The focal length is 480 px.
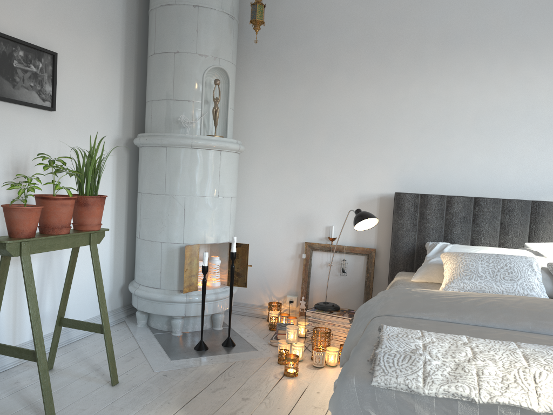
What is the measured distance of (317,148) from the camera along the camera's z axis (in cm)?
359

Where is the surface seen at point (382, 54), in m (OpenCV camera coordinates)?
(0.75, -1.15, 3.40)

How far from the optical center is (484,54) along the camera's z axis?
3196mm

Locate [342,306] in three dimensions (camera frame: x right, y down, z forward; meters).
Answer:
(0.49, 0.68, 3.59)

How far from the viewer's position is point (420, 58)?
3.33 metres

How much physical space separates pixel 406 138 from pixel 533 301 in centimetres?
160

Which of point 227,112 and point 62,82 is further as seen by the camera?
point 227,112

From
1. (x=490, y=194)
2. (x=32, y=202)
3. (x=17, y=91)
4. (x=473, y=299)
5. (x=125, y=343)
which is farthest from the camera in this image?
(x=490, y=194)

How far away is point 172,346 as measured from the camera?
301 centimetres

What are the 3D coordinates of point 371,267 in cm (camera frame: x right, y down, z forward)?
(69, 37, 346)

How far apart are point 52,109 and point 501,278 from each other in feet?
8.59

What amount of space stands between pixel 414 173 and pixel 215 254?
1.54m

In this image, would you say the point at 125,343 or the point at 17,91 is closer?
the point at 17,91

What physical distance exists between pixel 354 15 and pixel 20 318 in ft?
9.63

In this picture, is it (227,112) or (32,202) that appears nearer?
(32,202)

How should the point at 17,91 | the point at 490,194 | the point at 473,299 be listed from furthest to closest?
the point at 490,194
the point at 17,91
the point at 473,299

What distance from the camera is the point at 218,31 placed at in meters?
3.19

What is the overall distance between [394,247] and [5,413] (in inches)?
95.0

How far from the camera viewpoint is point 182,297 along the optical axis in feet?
10.3

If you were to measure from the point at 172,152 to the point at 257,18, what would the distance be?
112cm

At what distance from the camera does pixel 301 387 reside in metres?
2.53

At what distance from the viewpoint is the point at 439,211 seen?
3.18m

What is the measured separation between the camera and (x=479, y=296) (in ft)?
7.17
